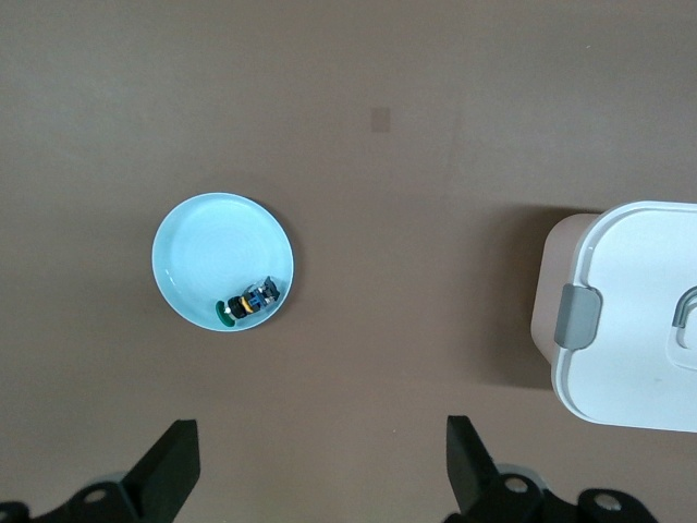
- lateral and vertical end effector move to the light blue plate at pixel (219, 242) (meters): 0.166 left / 0.059 up
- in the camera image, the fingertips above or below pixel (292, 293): below
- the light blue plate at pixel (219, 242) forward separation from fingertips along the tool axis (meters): 0.402
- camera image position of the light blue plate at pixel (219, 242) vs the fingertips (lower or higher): higher
